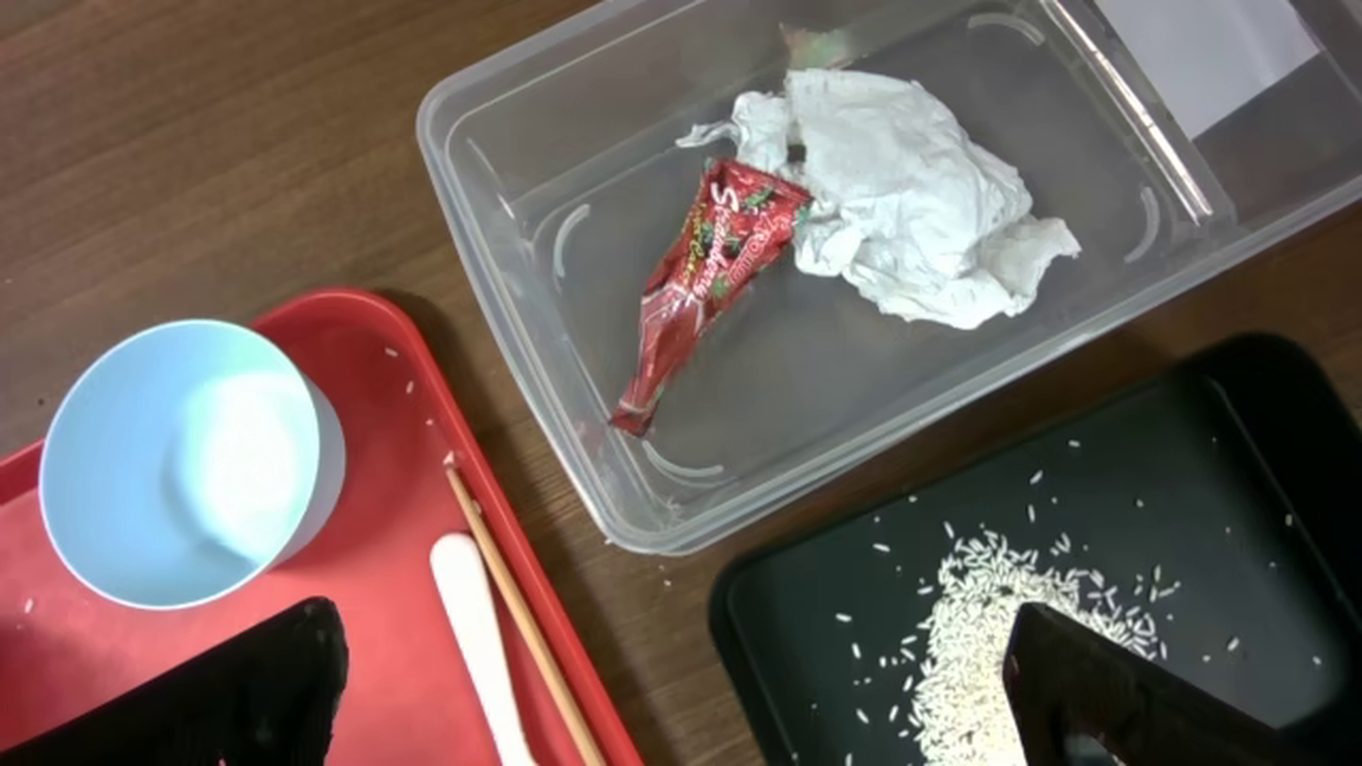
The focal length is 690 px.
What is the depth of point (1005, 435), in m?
0.32
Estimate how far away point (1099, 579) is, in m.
0.30
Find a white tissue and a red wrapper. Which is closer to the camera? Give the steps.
White tissue: pixel (924, 230), depth ≈ 27.4 cm
Red wrapper: pixel (750, 205), depth ≈ 31.6 cm
Depths: 27.4 < 31.6
Closer to the camera: white tissue
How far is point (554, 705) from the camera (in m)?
0.30
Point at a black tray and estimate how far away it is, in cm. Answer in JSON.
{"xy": [1218, 454], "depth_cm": 31.1}
